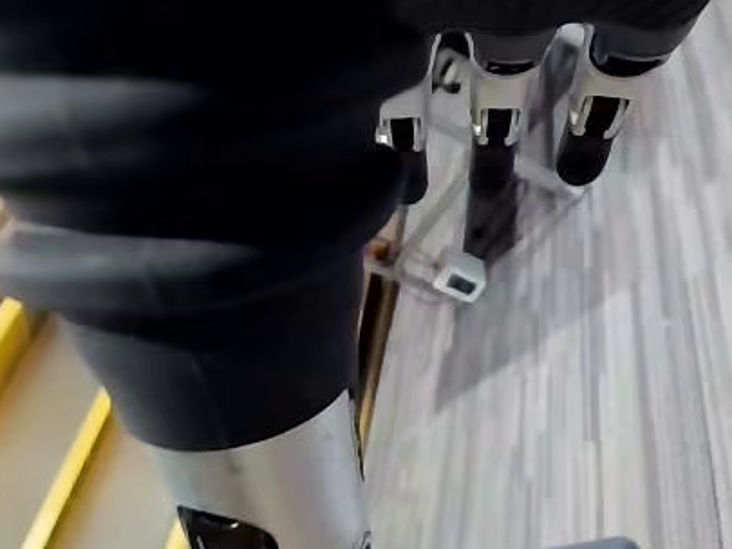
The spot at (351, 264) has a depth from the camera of 6cm.
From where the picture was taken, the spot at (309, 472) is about 7cm away.
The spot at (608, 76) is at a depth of 13cm.
